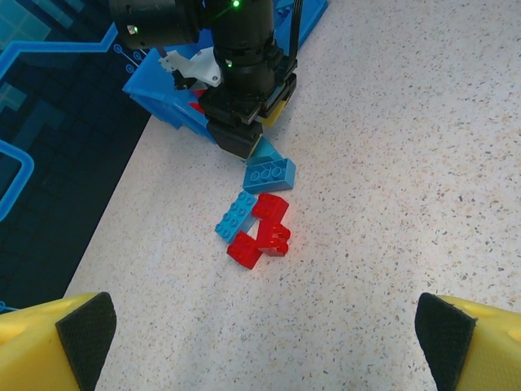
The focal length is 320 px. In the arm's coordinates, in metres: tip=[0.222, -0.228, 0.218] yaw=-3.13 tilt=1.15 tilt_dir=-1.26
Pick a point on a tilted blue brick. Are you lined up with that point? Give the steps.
Tilted blue brick: pixel (269, 173)
Going straight down, the gripper lands at: (416, 368)
Error right in the image ≈ -0.111 m
Error up in the image ≈ 0.211 m
Image right, in the arm's axes = (cos(yaw), sin(yaw)) = (cos(-3.13), sin(-3.13)) = (-1.000, -0.012)
Image up, in the arm's axes = (-sin(yaw), cos(yaw)) = (0.012, -1.000)
Move = error right · image right + error up · image up = -0.111 · (-1.000, -0.012) + 0.211 · (0.012, -1.000) = (0.114, -0.210) m
Goal = tip + move = (0.222, -0.228) + (0.114, -0.210) = (0.336, -0.438) m
Distance to move = √(0.114² + (-0.210)²) = 0.239 m
Lined up (within 0.02 m)? 0.239 ≥ 0.02, so no
